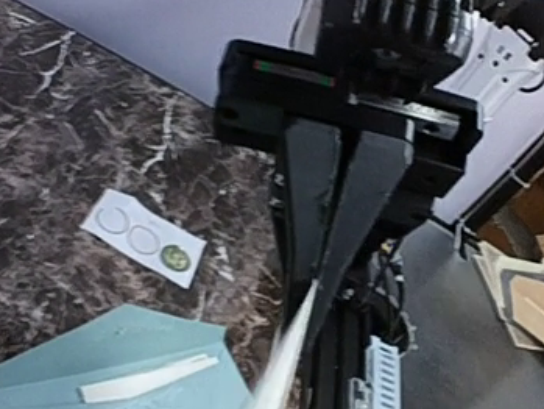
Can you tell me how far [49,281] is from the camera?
412 mm

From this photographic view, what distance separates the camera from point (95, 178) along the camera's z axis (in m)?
0.523

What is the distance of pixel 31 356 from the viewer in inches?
13.77

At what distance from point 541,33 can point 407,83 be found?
353 millimetres

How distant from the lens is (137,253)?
0.489 meters

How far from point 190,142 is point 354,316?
28.8 centimetres

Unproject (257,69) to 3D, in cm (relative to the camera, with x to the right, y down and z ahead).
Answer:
(-0.5, -4.9, 19.1)

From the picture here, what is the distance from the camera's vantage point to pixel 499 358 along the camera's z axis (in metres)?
0.718

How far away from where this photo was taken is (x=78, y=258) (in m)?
0.446

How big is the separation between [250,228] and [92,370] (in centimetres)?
27.3

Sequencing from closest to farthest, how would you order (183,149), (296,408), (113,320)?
(113,320), (296,408), (183,149)

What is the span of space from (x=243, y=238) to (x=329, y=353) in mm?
157

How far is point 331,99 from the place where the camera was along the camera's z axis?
188 millimetres

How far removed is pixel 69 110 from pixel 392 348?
461mm

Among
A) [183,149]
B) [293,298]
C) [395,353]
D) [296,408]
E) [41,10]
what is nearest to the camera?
[293,298]

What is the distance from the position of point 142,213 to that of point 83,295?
0.128 meters

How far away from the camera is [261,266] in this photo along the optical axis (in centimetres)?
57.5

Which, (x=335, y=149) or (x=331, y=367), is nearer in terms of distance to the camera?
(x=335, y=149)

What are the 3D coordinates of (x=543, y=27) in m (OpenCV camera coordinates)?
(0.261, -0.165, 0.447)

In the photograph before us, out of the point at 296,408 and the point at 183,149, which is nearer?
the point at 296,408

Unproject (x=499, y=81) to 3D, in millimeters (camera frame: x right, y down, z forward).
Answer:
(231, -121, 498)

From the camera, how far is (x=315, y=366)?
52.2 cm

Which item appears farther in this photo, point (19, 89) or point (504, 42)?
point (19, 89)
